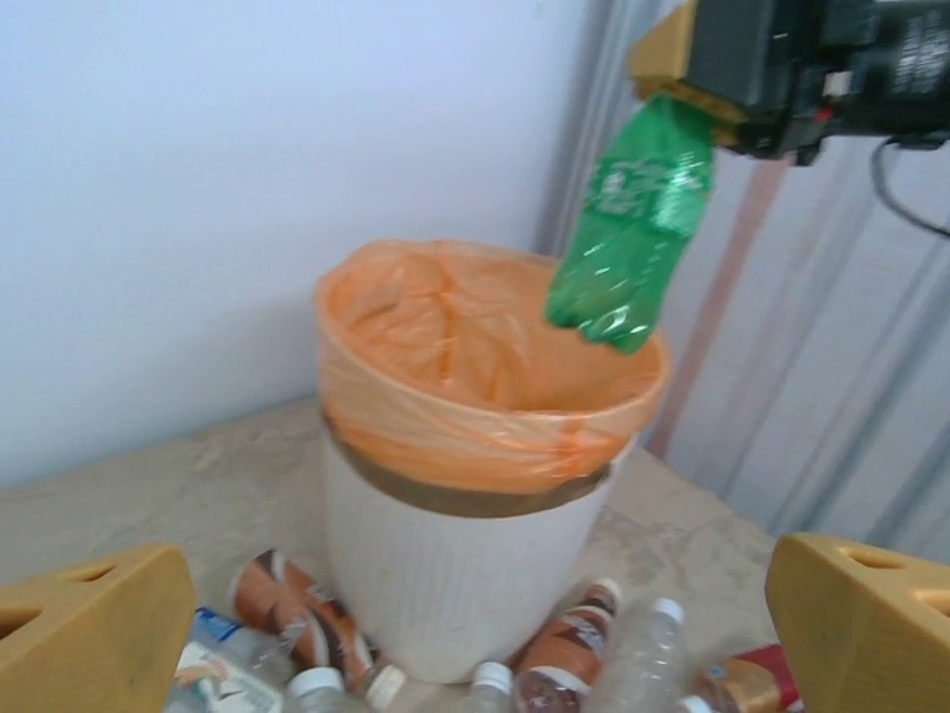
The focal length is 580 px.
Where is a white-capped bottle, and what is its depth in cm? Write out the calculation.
Position in the image: (639, 679)
Endpoints: (615, 649), (680, 676)
Apparent size = sqrt((680 - 615)**2 + (676 - 649)**2) = 70 px
Physical size ~ 6.1 cm
Depth = focal length * physical size / apparent size = 580 * 6.1 / 70 = 50.5 cm
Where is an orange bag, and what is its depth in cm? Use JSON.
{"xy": [499, 427], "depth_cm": 33.3}
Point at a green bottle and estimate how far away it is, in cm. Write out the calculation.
Position in the image: (650, 178)
Endpoints: (593, 340), (680, 103)
Apparent size = sqrt((680 - 593)**2 + (340 - 103)**2) = 252 px
Physical size ~ 12.7 cm
Depth = focal length * physical size / apparent size = 580 * 12.7 / 252 = 29.2 cm
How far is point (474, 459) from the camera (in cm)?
34.7
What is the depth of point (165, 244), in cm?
61.2
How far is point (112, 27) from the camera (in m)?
0.499
